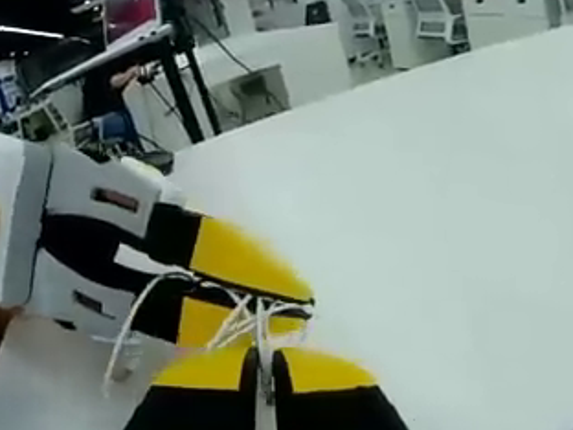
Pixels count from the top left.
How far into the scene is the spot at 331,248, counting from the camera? About 0.26 m
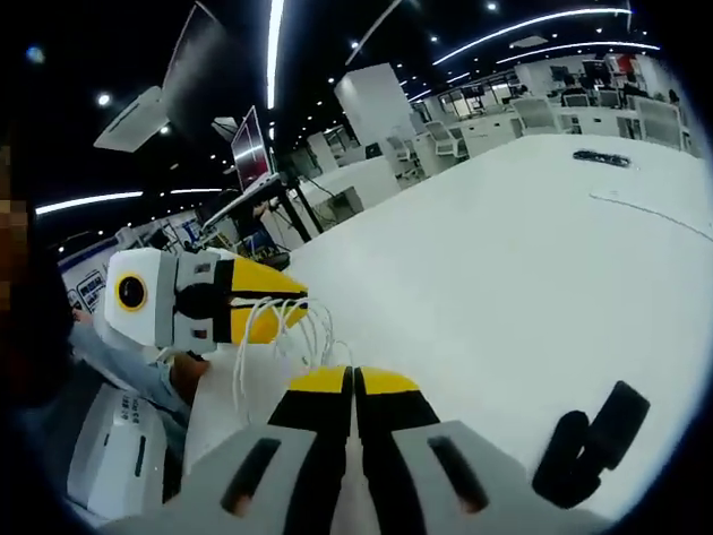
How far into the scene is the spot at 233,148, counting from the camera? About 0.83 m
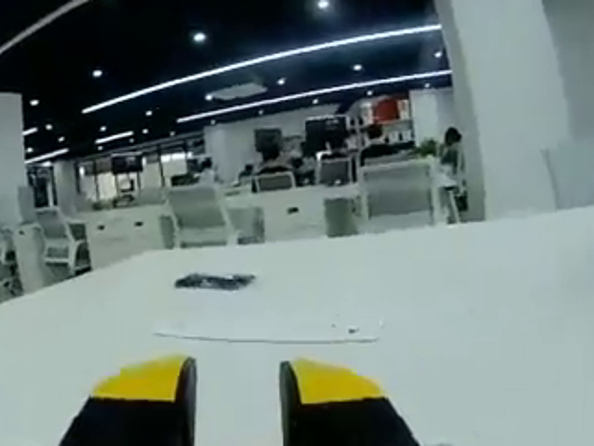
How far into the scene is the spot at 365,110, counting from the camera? About 4.85 m
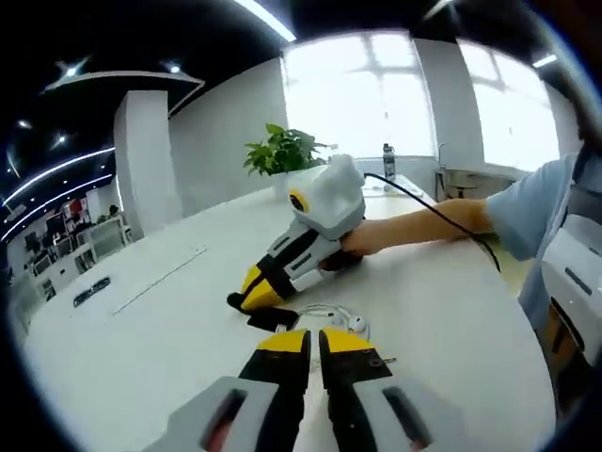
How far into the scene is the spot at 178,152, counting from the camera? About 2.67 m
